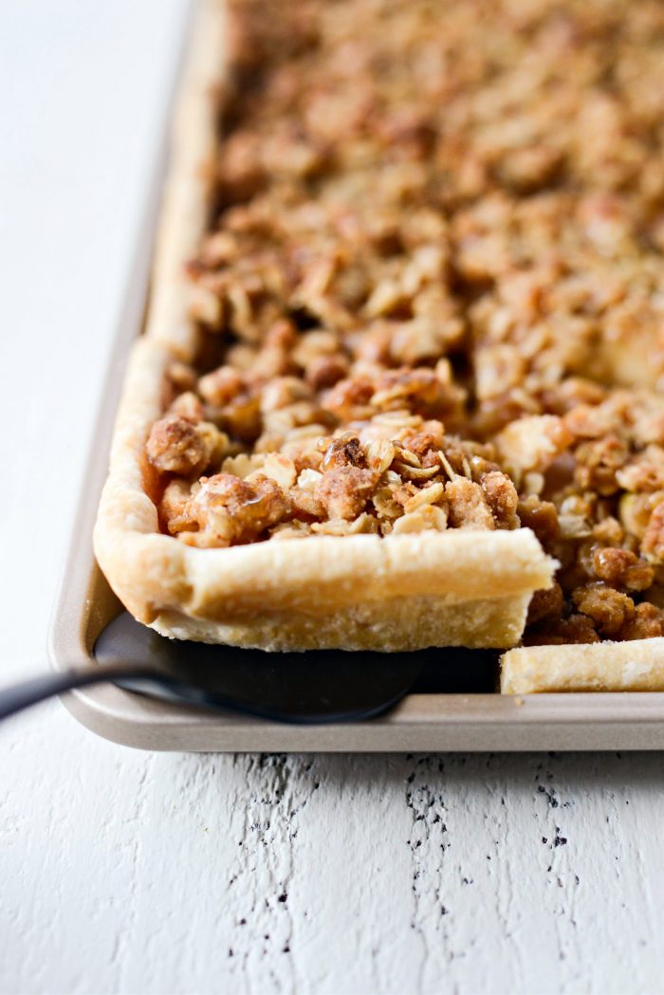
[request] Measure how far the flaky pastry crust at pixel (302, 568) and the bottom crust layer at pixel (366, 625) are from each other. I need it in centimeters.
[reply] Close to 1.8 cm.
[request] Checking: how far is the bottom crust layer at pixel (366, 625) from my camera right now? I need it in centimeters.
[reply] It's 26.4 cm away.
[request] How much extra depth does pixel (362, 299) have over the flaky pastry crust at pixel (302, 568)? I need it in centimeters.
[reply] Approximately 8.6 cm.
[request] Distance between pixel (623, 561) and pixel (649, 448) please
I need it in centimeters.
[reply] About 3.1 cm, straight-line.
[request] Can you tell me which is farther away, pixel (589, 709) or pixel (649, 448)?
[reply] Pixel (649, 448) is further.
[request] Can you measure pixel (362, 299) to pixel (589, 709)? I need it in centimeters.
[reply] My estimate is 12.3 cm.
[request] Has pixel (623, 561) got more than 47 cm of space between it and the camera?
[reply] No.
